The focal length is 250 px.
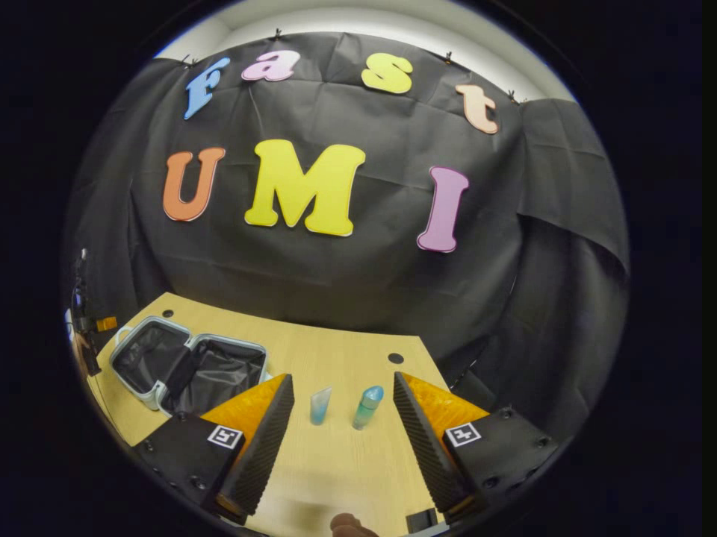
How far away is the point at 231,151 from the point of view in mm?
650

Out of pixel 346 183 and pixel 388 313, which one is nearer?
pixel 346 183

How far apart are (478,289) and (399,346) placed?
41.3 cm

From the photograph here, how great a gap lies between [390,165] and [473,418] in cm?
75.5

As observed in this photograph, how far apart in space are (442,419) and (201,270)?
38.36 inches

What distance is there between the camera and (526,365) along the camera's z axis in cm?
70.7

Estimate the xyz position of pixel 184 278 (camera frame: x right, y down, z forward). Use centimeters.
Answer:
(-74.3, 4.6, 79.0)

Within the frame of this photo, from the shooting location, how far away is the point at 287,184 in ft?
2.212

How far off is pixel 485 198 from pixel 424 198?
0.281 m

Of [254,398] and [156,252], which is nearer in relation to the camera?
[254,398]

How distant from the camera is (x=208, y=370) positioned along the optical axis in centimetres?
46.9

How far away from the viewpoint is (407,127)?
2.135 ft

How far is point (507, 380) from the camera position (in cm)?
77.2

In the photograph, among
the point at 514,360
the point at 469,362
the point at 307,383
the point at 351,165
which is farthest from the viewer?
the point at 469,362

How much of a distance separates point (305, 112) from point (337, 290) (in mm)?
724

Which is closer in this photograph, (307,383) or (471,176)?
(307,383)

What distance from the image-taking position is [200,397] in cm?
37.3

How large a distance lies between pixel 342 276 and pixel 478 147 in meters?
0.764

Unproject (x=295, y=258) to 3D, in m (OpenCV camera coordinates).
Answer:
(-0.207, -0.038, 0.741)

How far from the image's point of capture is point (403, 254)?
75.5cm

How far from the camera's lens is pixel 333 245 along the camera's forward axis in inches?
28.92

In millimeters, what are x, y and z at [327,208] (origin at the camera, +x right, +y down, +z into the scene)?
(-96, -214, 700)

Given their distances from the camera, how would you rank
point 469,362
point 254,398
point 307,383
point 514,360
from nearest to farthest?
point 254,398 → point 307,383 → point 514,360 → point 469,362
